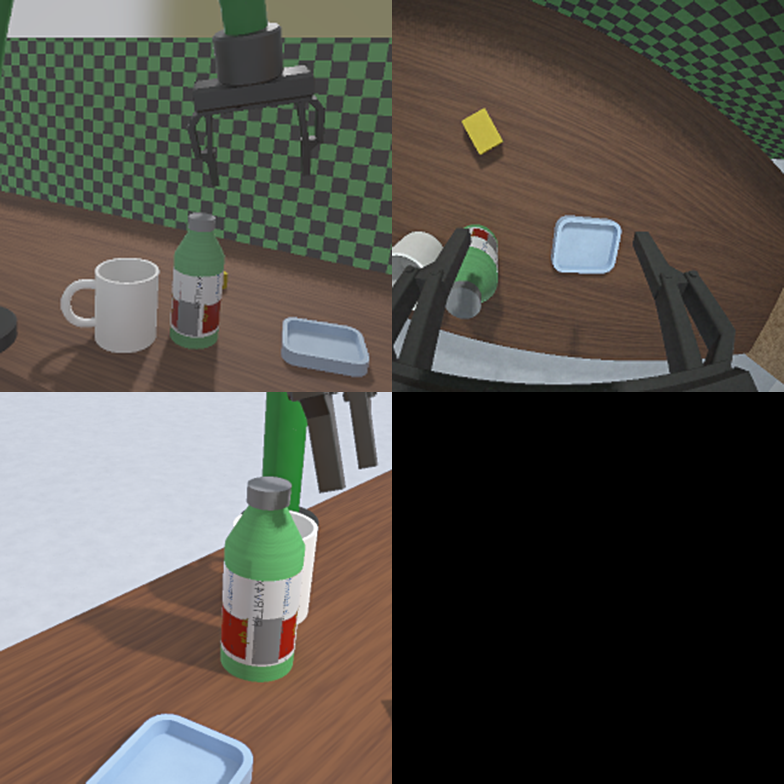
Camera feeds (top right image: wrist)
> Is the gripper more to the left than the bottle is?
no
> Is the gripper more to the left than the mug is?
no
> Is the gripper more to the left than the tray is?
yes
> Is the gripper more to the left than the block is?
no
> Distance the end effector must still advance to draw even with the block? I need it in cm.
I'd say 16.5 centimetres.
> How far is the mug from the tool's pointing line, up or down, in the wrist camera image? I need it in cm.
I'd say 7.0 centimetres down.
